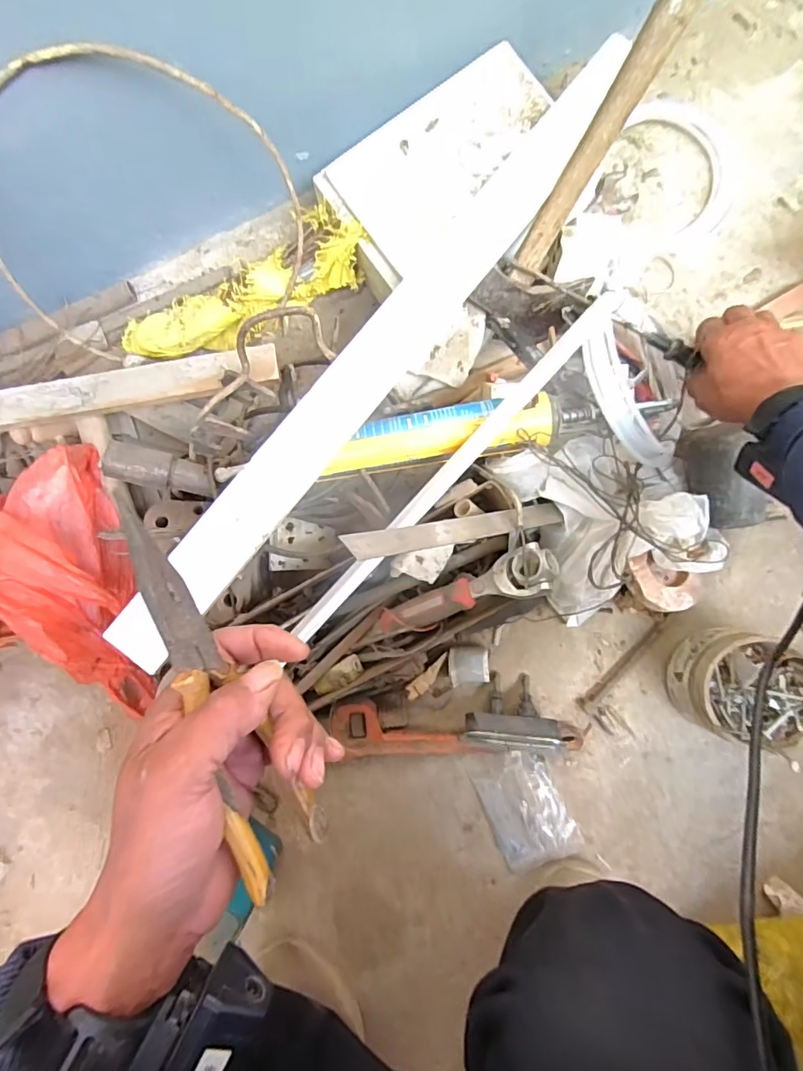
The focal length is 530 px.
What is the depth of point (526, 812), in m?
0.569
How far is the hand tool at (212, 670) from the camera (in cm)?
24.7
